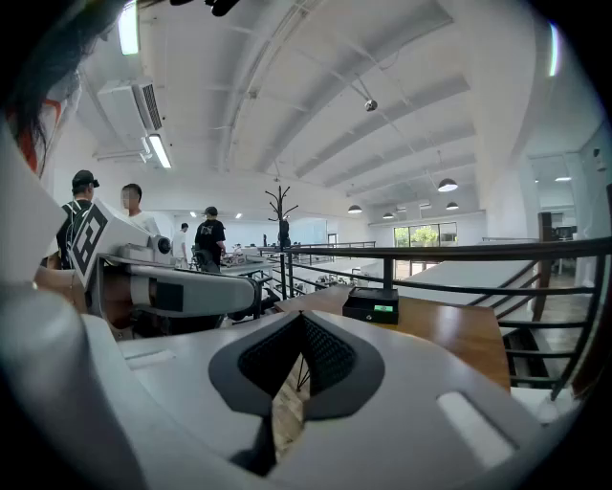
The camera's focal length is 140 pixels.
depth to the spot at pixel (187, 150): 9.1 feet.
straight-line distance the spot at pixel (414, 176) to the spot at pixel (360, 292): 17.7 feet.
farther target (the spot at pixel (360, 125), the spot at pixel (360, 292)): The spot at pixel (360, 125).
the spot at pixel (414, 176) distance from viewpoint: 13.2 feet.
